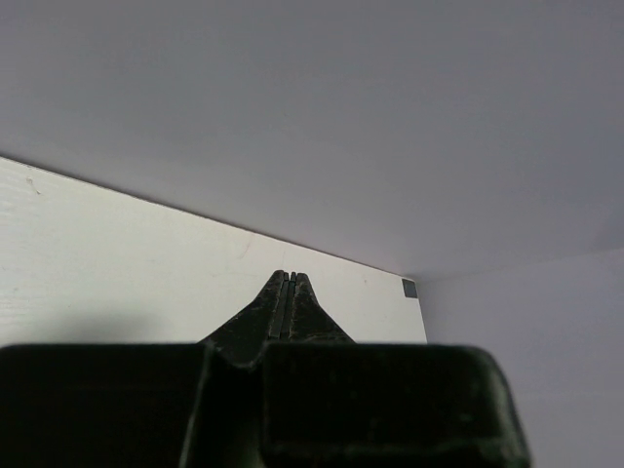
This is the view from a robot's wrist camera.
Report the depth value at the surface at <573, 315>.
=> Looks like 27.4 in.
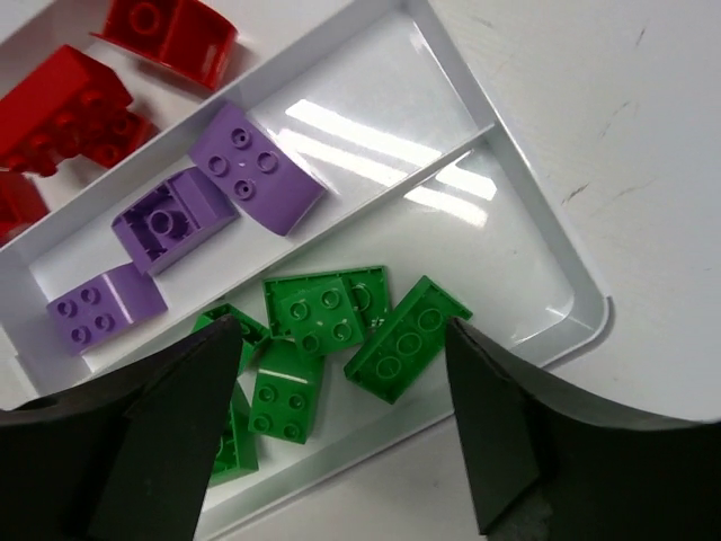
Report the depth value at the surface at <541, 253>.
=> Looks like 8.8 in.
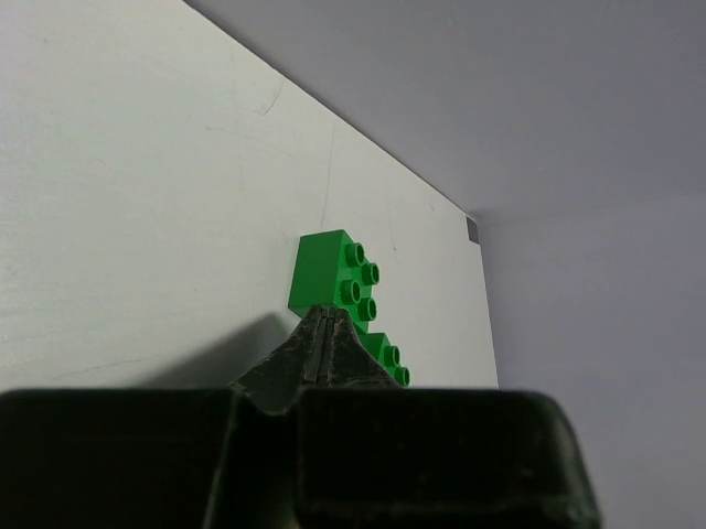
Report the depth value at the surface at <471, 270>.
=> Looks like 22.4 in.
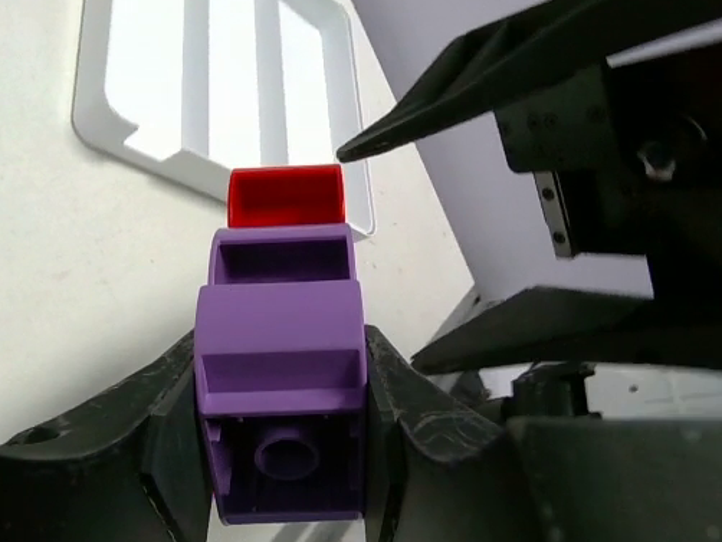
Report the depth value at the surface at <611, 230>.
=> Looks like 9.3 in.
